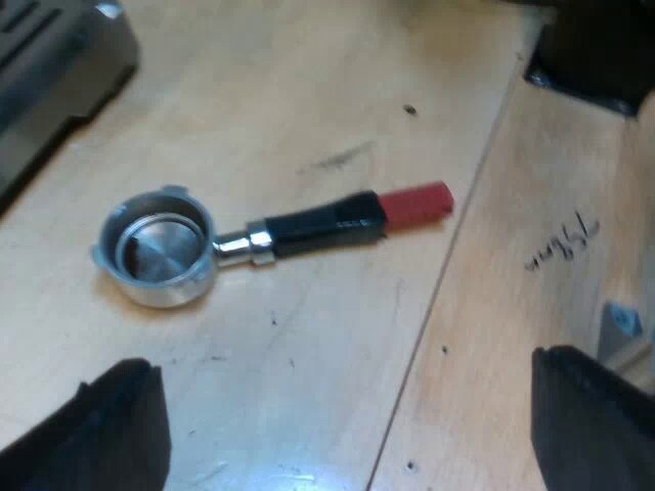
In this image, the depth of the spot at pixel (205, 276) is roughly 343 millimeters.
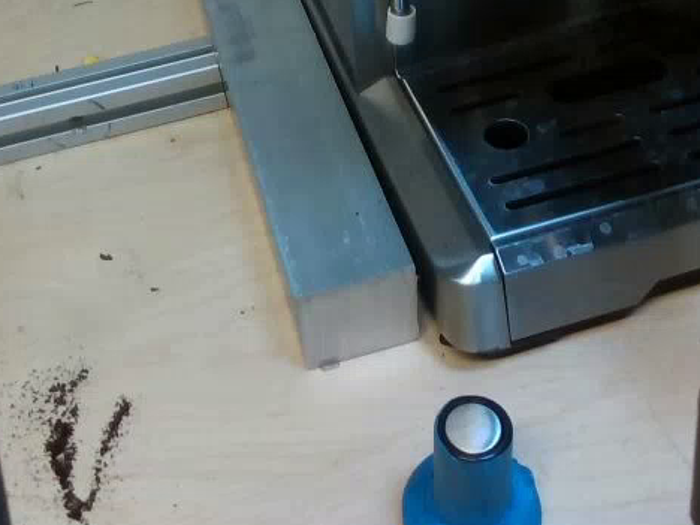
In this image, the depth of the spot at pixel (545, 302) is roughly 365 millimeters.
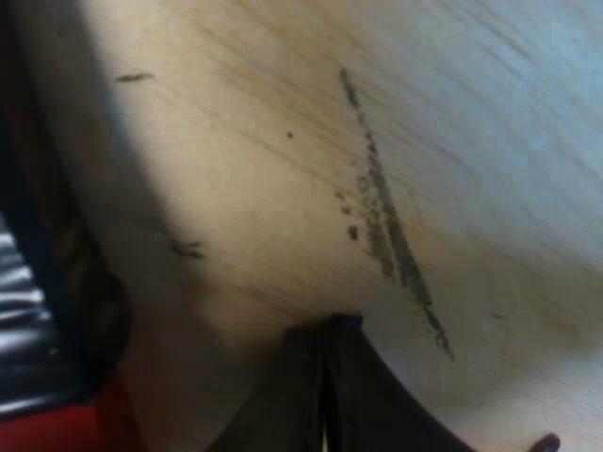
In this image, the depth of the spot at pixel (68, 174) is roughly 89 millimeters.
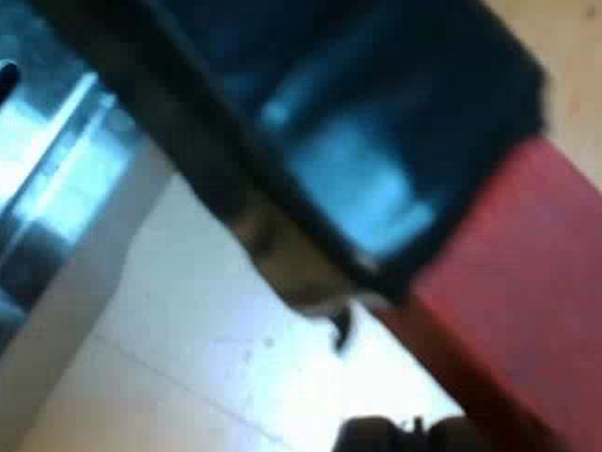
In this image, the depth of the spot at pixel (402, 167) is roughly 86 millimeters.
